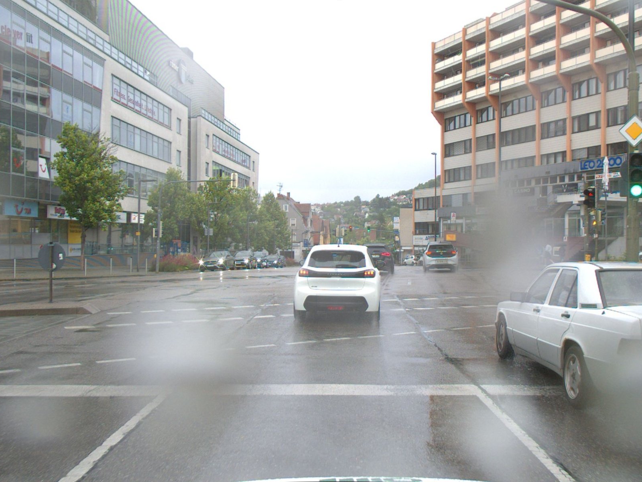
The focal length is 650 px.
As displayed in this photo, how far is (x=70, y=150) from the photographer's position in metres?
44.2

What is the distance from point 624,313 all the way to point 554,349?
126 centimetres

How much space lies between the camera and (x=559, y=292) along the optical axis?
7.04m

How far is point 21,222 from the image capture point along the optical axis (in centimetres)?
4800

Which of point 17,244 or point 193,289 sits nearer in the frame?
point 193,289

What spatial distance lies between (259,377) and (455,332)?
480cm

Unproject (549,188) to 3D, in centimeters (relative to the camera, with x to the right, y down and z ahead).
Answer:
(2517, -557, 7088)

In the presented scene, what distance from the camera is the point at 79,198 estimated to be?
149 ft

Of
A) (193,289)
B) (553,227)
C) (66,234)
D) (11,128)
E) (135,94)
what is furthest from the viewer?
(553,227)

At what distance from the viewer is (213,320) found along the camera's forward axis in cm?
1247

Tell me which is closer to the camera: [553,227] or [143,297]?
[143,297]

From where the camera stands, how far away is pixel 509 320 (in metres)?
8.69

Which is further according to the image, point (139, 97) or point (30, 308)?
point (139, 97)

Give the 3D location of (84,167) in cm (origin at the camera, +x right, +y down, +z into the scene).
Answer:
(-1669, -493, 4619)

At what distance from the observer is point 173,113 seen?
7313 centimetres

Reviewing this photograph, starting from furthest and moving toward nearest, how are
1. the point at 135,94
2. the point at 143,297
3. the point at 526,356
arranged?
the point at 135,94 > the point at 143,297 > the point at 526,356

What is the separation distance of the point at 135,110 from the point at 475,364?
194 feet

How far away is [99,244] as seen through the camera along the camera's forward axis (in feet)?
192

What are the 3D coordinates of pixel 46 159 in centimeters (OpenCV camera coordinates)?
(-1941, -549, 4632)

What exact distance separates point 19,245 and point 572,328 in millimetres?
46528

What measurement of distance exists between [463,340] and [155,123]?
61961 mm

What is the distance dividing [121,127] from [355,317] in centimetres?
5249

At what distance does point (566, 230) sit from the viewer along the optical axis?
68823 millimetres
